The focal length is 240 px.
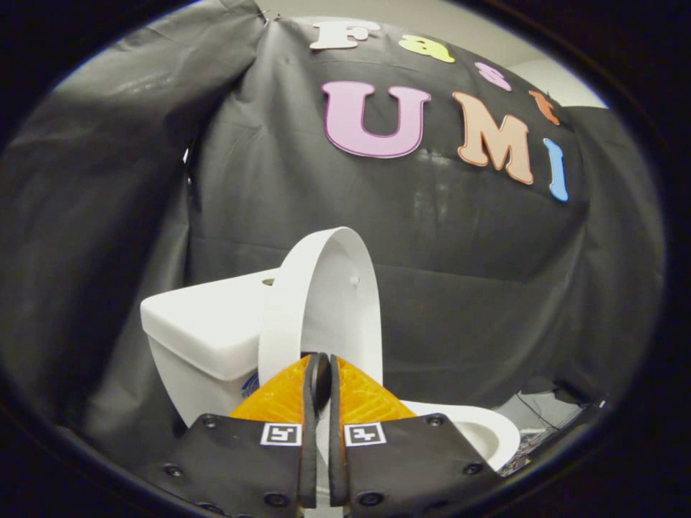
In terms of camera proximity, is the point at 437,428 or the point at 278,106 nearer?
the point at 437,428

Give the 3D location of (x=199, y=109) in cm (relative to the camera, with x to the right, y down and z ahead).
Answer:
(-36.5, -45.9, 40.2)

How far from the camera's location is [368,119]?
0.544 m

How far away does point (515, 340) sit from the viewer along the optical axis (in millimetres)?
677

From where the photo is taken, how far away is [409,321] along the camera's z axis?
0.637 m

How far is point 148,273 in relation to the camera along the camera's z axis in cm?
39.7

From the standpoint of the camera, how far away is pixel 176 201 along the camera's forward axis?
47.6 centimetres

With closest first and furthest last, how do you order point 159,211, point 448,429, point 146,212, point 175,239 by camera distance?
point 448,429 < point 146,212 < point 159,211 < point 175,239

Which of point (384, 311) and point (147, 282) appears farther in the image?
point (384, 311)

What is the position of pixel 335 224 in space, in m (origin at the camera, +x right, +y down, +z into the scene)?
(-0.024, -0.099, 0.588)

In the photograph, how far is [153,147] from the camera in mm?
305

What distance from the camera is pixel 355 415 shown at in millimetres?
77

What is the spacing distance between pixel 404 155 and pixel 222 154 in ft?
1.619

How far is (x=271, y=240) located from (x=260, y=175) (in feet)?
0.660

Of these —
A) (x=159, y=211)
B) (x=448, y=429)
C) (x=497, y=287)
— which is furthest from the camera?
(x=497, y=287)

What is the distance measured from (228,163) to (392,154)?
1.438ft

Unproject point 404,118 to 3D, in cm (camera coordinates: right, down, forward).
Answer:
(17.5, -45.3, 53.6)

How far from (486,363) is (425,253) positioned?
0.546 metres

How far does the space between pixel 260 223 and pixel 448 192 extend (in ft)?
1.689

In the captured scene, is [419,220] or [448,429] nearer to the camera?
[448,429]

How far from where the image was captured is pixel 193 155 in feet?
1.677

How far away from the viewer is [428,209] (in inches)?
23.72

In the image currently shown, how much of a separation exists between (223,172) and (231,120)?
19.9 centimetres
